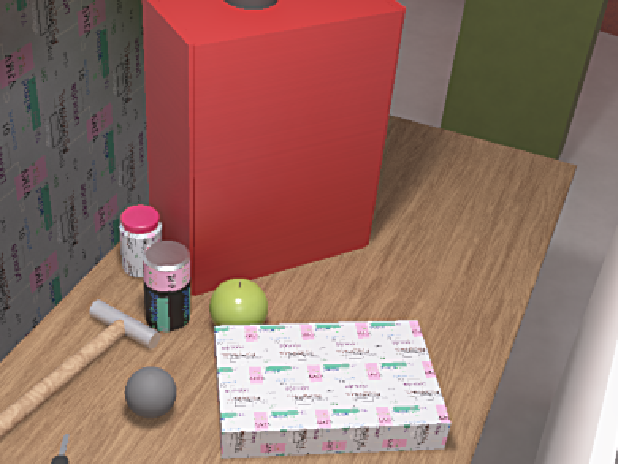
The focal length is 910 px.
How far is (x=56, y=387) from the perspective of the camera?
117.0cm

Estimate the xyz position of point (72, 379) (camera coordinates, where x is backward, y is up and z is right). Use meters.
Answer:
(-1.196, -0.197, -0.316)

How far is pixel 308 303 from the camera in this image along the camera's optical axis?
4.489ft

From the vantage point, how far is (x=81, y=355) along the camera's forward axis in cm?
120.9

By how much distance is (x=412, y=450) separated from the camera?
3.809 feet

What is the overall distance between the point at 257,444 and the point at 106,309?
319 mm

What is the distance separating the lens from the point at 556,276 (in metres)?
2.47

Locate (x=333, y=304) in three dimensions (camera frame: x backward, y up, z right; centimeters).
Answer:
(-137.0, -11.0, 3.7)

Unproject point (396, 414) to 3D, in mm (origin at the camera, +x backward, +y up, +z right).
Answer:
(-1140, -229, 110)

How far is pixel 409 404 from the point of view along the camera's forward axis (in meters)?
1.16

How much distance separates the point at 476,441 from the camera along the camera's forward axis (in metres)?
1.18

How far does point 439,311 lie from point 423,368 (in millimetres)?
187

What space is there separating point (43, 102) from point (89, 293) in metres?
0.47

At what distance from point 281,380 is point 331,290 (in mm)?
260

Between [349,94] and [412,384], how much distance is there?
16.15 inches

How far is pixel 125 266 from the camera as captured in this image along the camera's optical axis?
137.3cm

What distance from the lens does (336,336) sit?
124.3cm
